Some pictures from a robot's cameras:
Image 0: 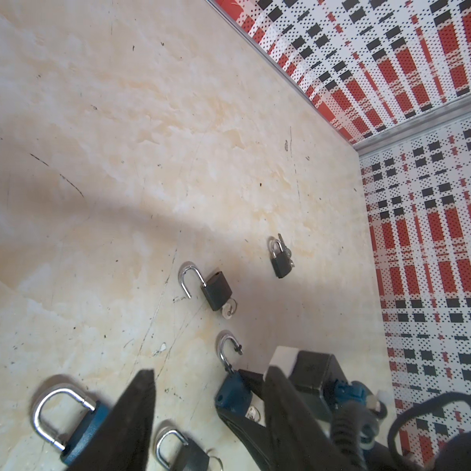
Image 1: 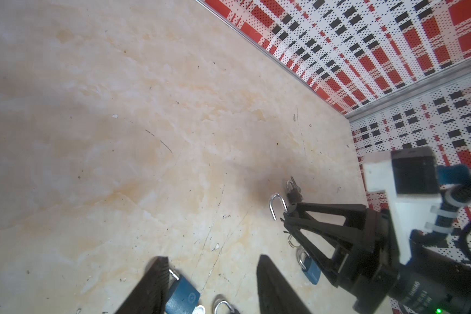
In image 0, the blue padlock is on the left.
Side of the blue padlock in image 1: right.
